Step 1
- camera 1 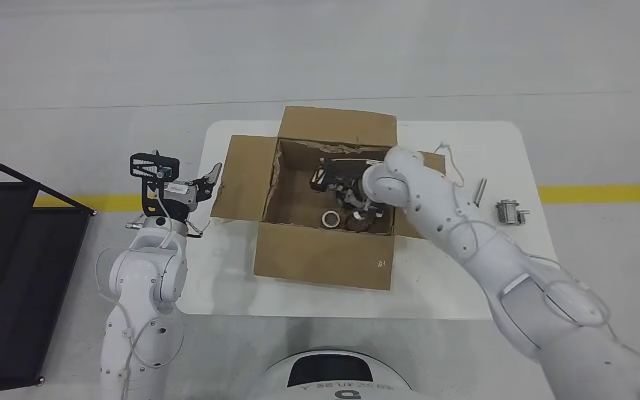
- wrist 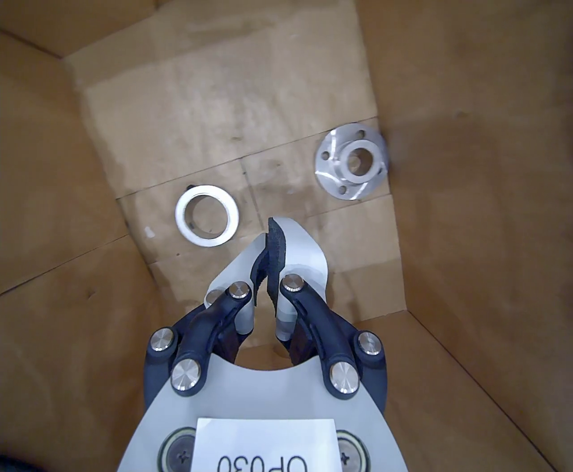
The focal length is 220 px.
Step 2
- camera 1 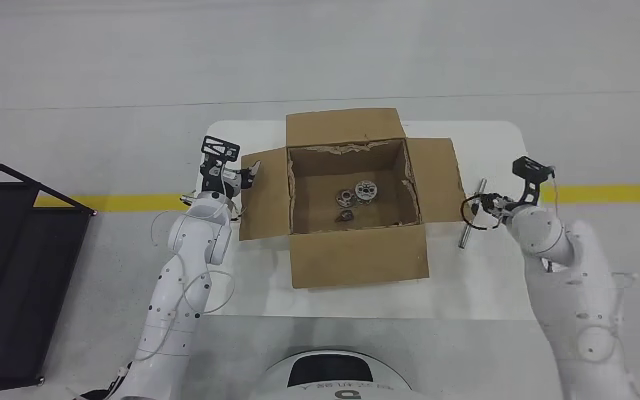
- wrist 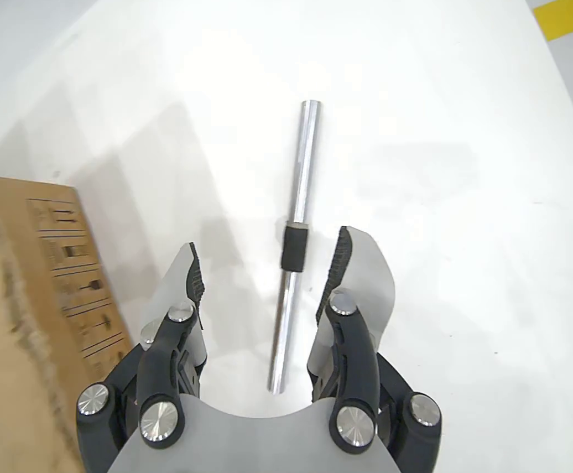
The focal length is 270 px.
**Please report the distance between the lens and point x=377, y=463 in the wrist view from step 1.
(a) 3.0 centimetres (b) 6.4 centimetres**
(b)

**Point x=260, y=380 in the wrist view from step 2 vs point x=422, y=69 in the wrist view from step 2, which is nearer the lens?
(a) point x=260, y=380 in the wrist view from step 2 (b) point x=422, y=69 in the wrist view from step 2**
(b)

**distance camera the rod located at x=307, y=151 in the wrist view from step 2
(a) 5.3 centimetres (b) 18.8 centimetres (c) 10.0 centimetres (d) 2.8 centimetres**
(b)

